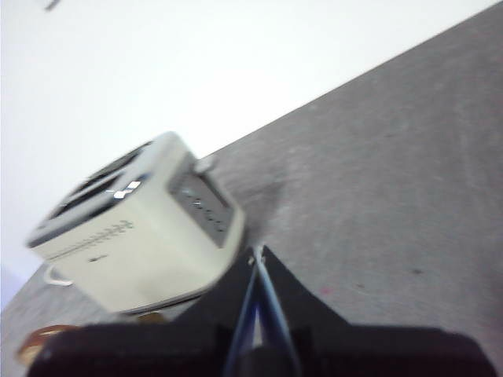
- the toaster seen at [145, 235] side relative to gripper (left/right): Left
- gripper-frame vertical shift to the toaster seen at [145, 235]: Down: 12.3 centimeters
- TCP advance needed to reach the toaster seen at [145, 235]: 25.0 centimeters
